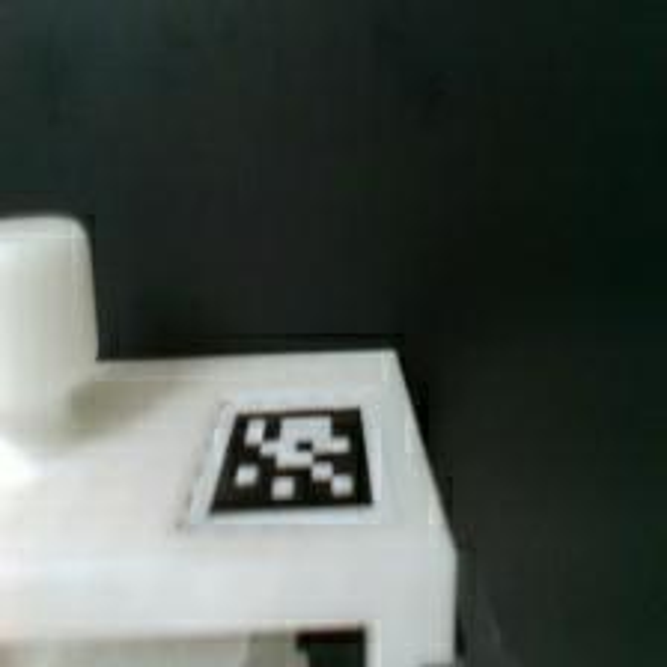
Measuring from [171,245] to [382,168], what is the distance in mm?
41

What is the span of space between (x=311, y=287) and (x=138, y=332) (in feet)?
0.111

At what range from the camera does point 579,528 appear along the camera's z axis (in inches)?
3.93

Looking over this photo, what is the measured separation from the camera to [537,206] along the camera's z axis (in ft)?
0.294

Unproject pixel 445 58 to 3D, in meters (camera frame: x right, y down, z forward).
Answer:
(0.019, -0.028, 0.085)

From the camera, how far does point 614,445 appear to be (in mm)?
97

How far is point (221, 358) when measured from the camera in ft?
0.301

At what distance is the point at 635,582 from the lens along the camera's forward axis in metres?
0.102

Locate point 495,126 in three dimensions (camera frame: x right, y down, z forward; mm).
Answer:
(29, -21, 87)

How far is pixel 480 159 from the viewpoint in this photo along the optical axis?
8.8 cm

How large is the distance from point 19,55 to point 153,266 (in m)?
0.031

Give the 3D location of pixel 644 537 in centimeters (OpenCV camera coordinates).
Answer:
(6.5, 2.5, 10.0)

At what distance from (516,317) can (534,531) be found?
2.7 centimetres

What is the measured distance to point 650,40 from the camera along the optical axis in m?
0.085

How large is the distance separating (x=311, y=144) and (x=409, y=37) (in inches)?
0.81

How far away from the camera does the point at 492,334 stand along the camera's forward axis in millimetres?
93

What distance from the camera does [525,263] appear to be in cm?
9.1

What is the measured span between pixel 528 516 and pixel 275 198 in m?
0.064
